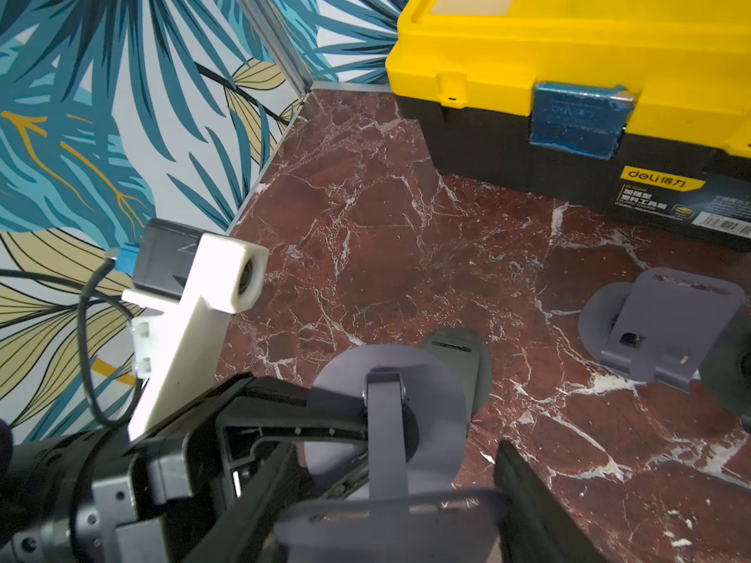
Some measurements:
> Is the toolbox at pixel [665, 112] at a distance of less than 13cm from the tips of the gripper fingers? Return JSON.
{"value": false}
